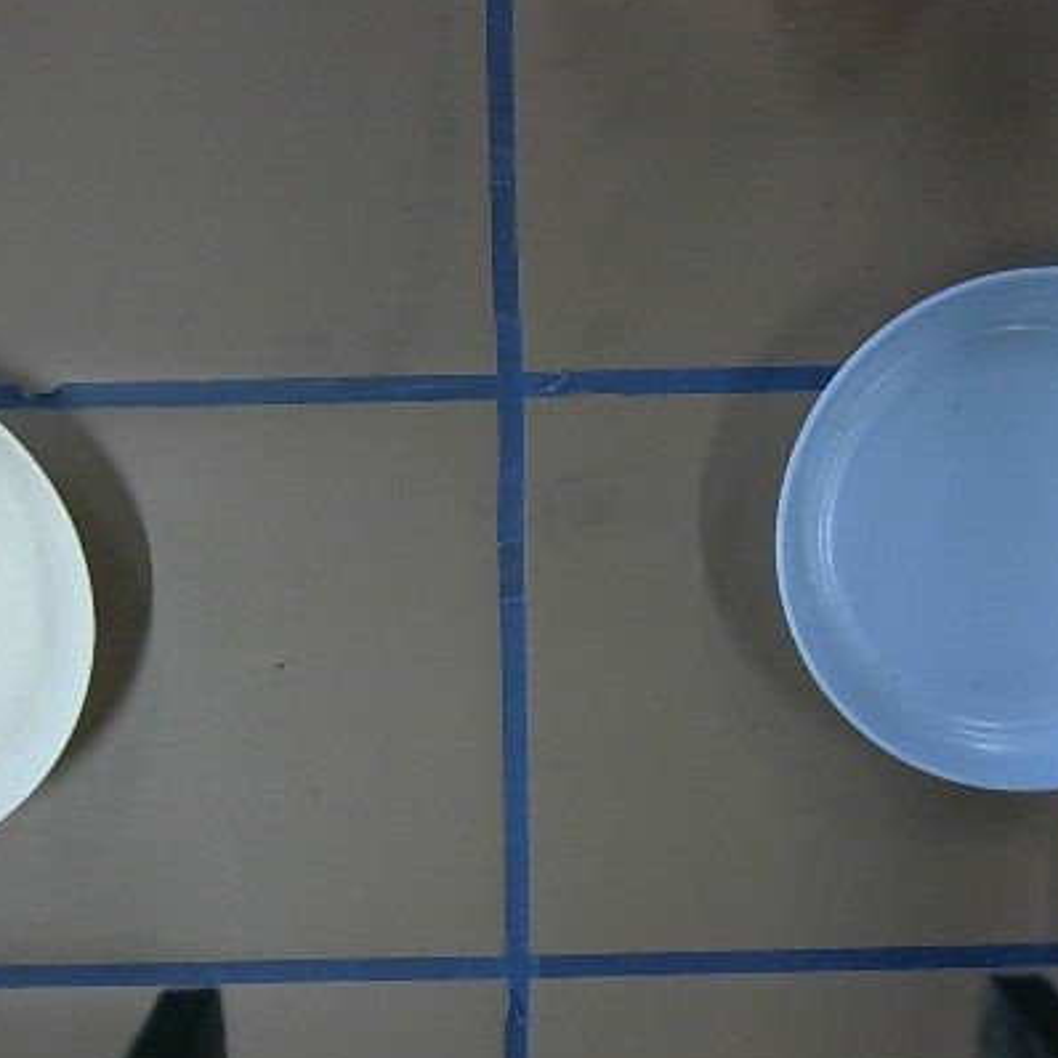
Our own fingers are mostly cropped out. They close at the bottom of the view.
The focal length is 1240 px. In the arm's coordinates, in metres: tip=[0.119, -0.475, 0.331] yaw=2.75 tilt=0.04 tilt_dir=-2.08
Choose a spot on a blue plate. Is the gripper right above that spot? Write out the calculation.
Blue plate: pixel (1038, 530)
Where the gripper would land: (531, 648)
Offset right in the image ~ 0.201 m
Offset up in the image ~ 0.044 m
Image right, in the arm's axes = (cos(yaw), sin(yaw)) = (cos(2.75), sin(2.75)) = (-0.924, 0.382)
Image up, in the arm's axes = (-sin(yaw), cos(yaw)) = (-0.382, -0.924)
Move = offset right * image right + offset up * image up = 0.201 * (-0.924, 0.382) + 0.044 * (-0.382, -0.924) = (-0.203, 0.036) m
New position = tip + move = (0.119, -0.475) + (-0.203, 0.036) = (-0.084, -0.439) m
Length of the move = sqrt((-0.203)**2 + 0.036**2) = 0.206 m
Lined up (within 0.02 m)? 0.206 >= 0.02, so no
